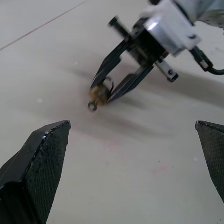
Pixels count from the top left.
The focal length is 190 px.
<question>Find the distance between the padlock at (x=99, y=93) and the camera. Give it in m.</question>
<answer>0.213 m</answer>
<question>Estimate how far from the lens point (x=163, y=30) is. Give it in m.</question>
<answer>0.169 m</answer>
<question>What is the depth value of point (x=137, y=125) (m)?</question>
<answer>0.215 m</answer>
